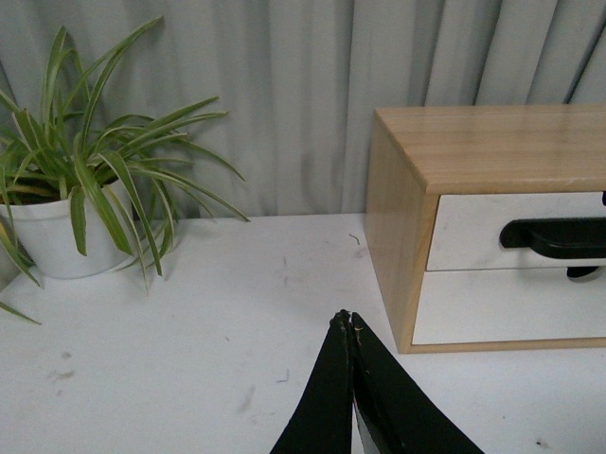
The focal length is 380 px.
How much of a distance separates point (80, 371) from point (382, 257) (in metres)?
0.375

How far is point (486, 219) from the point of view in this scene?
0.326 metres

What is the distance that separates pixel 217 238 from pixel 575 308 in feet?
1.621

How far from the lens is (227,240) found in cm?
62.5

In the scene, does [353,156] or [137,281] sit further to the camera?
[353,156]

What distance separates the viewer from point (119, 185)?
1.679ft

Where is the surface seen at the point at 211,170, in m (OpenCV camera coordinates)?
(-0.153, -0.104, 0.634)

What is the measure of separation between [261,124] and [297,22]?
0.156 metres

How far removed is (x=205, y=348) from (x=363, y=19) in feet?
1.527

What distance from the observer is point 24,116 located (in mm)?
413

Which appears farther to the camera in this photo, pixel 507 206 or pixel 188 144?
pixel 188 144

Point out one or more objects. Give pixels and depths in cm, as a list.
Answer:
- drawer (469, 232): 33.2 cm
- white pot (57, 235): 48.5 cm

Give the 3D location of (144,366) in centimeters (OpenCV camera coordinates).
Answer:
(-17.4, 14.7, 41.2)

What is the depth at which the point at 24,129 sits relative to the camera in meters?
0.430

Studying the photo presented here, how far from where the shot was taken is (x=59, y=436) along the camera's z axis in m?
0.345

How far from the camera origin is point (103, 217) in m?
0.448

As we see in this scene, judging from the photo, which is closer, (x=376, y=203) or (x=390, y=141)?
(x=390, y=141)

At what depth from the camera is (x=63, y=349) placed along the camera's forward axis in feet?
1.417
